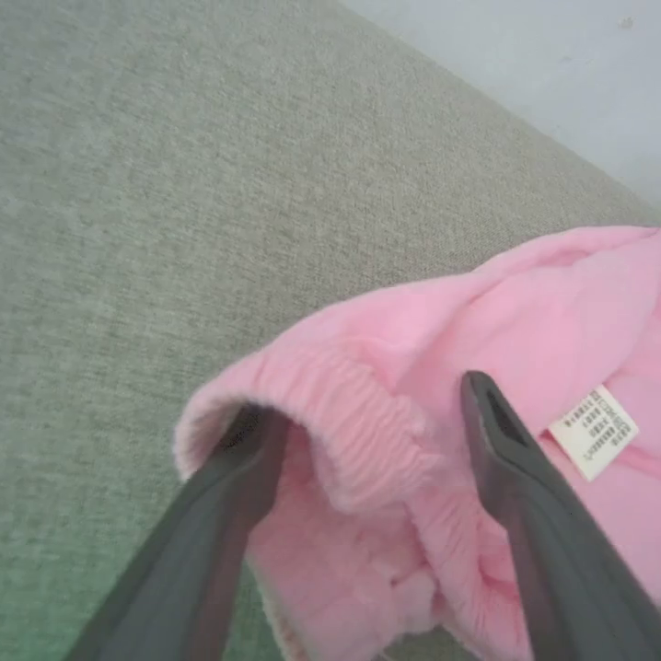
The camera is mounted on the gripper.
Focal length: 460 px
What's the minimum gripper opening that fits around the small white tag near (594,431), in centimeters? ~1.7 centimeters
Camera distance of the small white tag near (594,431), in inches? ~4.9 inches
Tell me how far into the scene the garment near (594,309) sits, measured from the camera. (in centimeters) ~14.3 centimeters
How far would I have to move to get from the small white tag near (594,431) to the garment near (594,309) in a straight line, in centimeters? ~3.9 centimeters
